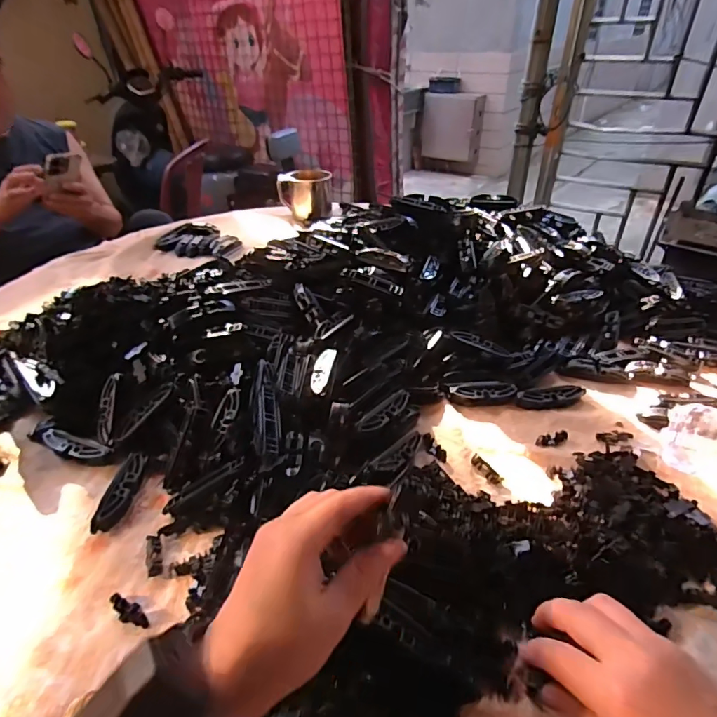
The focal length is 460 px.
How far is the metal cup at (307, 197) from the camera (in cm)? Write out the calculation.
Endpoints: (304, 169), (304, 226)
Physical span ≈ 12.5 cm
Span in the image = 226 - 169 = 57 px
Depth = focal length × physical span / span in the image = 460 × 12.5 / 57 = 100.9 cm
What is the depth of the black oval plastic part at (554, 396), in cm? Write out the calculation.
Endpoints: (515, 400), (585, 394)
Physical span ≈ 7.7 cm
Span in the image = √((585 - 515)² + (400 - 394)²) = 70 px
Depth = focal length × physical span / span in the image = 460 × 7.7 / 70 = 50.6 cm
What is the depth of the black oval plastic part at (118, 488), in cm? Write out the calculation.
Endpoints: (142, 453), (95, 534)
Physical span ≈ 8.1 cm
Span in the image = √((142 - 95)² + (534 - 453)²) = 94 px
Depth = focal length × physical span / span in the image = 460 × 8.1 / 94 = 39.6 cm
